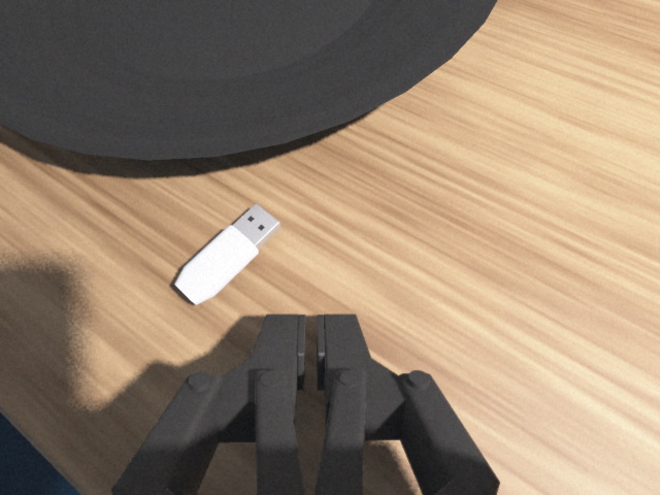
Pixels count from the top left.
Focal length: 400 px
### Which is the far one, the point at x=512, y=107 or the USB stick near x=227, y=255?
point at x=512, y=107

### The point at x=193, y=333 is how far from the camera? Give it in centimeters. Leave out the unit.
13.2

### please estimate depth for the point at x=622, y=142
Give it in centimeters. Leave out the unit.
15.2

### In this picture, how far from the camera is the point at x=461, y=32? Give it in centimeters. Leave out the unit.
15.2

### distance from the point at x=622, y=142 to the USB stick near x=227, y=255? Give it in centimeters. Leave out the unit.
15.1

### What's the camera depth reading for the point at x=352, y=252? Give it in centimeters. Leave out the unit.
14.0

